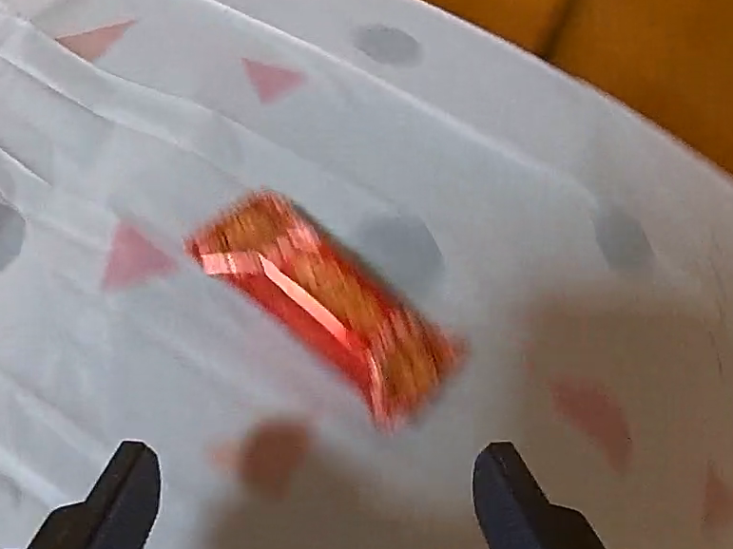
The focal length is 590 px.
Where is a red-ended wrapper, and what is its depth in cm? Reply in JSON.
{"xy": [260, 247], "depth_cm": 17.4}
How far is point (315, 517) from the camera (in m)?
0.15
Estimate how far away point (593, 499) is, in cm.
16.2
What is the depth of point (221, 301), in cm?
17.3
